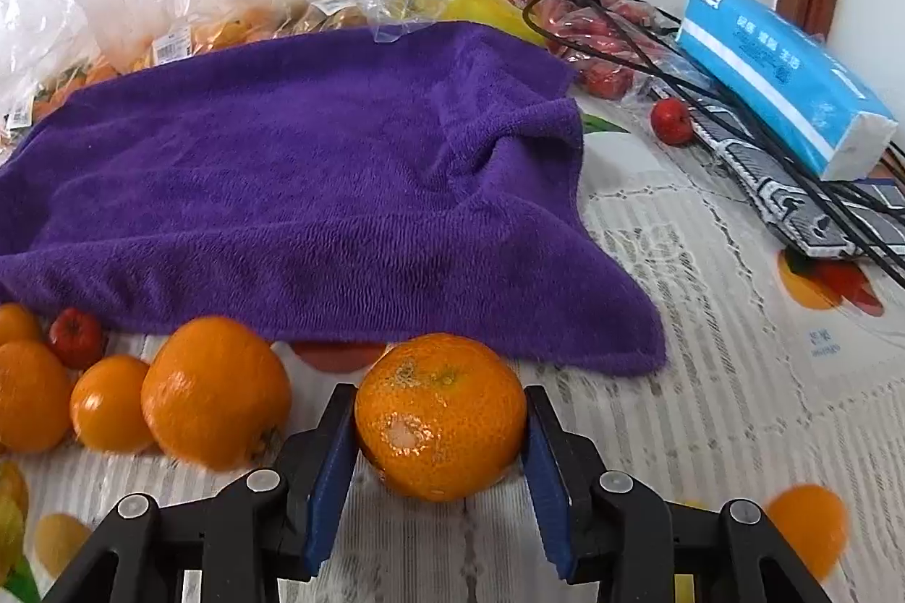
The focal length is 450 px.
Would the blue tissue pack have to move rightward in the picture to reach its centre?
no
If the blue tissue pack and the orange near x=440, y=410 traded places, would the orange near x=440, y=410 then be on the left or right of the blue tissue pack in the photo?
right
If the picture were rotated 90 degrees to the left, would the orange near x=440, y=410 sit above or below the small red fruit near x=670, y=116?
below
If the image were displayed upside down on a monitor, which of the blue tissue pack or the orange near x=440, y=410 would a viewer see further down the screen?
the blue tissue pack
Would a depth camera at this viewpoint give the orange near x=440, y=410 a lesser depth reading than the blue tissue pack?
yes
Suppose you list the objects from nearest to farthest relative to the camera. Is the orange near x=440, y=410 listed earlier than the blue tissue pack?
yes
